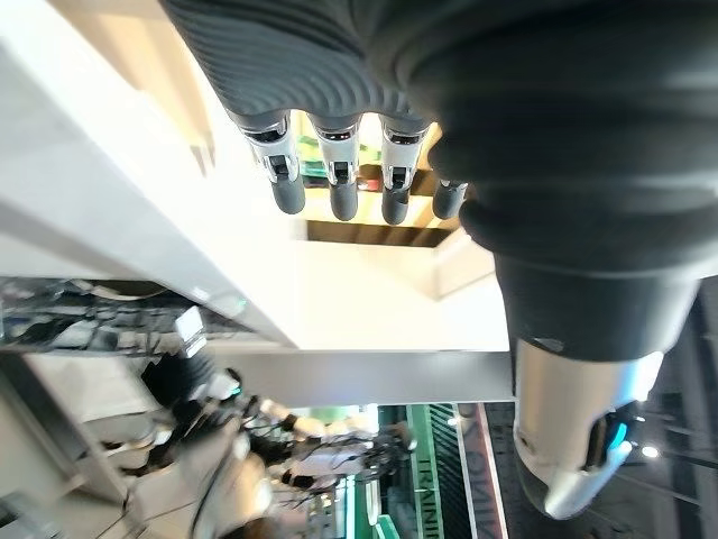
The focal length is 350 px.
1. please estimate depth for the point at (x=343, y=25)
A: 0.02m
B: 0.04m
C: 0.08m
D: 0.15m
C
2. please estimate depth for the point at (x=503, y=218)
A: 0.08m
B: 0.13m
C: 0.23m
D: 0.39m
A
3. please estimate depth for the point at (x=328, y=69)
A: 0.15m
B: 0.25m
C: 0.09m
C
4. please estimate depth for the point at (x=600, y=398)
A: 0.21m
B: 0.11m
B
5. please estimate depth for the point at (x=456, y=177)
A: 0.01m
B: 0.08m
C: 0.04m
D: 0.02m
B
